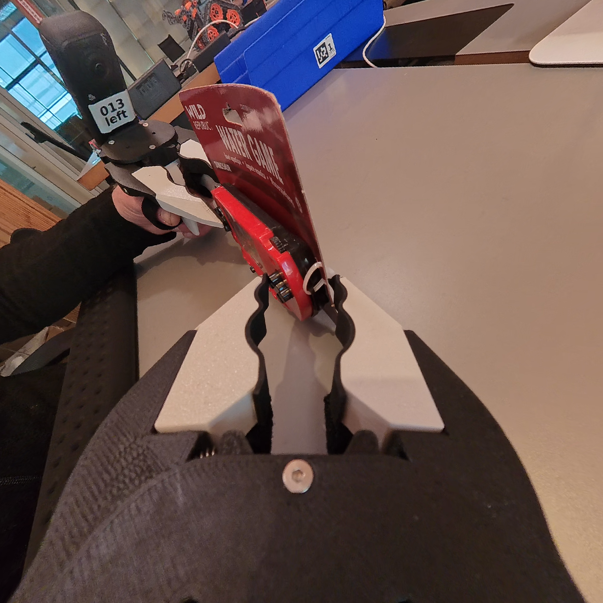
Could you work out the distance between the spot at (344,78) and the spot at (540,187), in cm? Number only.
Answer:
40.6
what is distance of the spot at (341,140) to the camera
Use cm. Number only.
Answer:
33.3
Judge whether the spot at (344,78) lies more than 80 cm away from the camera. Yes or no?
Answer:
No
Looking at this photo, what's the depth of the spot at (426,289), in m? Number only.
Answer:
0.176
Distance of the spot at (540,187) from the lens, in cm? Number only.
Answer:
17.7
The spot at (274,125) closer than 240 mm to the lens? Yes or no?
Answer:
Yes
